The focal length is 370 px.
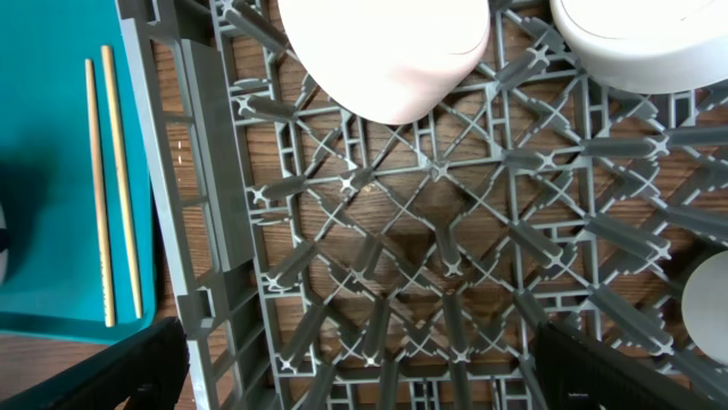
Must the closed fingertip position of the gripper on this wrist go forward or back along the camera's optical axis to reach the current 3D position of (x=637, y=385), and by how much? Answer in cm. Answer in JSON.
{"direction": "back", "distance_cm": 3.3}

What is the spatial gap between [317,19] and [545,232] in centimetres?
21.5

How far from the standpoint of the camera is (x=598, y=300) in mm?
255

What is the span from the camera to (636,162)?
0.25 metres

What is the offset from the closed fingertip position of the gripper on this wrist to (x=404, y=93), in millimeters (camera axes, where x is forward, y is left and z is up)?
(89, -22, 89)

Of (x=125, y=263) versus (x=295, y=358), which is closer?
(x=295, y=358)

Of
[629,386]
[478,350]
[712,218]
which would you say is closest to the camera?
[629,386]

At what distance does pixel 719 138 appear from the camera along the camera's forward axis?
0.669ft

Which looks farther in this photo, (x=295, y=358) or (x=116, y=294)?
(x=116, y=294)

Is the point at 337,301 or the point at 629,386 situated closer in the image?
the point at 629,386

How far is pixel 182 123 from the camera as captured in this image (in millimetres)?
235

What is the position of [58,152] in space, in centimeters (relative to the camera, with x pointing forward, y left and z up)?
(33.4, 27.6, 4.7)

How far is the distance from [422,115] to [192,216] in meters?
0.22

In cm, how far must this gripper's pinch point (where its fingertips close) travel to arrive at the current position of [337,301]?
22.0

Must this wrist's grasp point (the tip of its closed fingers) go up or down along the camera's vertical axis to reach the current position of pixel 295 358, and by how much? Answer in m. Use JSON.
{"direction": "down", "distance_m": 0.061}

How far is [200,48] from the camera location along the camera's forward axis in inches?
10.00

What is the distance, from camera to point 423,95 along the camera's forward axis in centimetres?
18.8

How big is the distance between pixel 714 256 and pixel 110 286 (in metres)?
0.48

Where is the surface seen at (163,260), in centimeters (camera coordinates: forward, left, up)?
(33.1, 17.8, -5.1)

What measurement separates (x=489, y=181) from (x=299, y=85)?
16.2 cm

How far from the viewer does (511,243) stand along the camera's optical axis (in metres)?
0.28

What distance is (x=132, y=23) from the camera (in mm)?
201

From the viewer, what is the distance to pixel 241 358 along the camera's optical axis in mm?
276

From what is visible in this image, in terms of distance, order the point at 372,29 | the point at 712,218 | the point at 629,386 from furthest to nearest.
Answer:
the point at 712,218, the point at 372,29, the point at 629,386

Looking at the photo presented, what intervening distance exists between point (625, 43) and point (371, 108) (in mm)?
123

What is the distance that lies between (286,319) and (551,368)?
26.4cm

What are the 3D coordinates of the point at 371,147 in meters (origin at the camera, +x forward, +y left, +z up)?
(0.285, -0.008, 0.043)
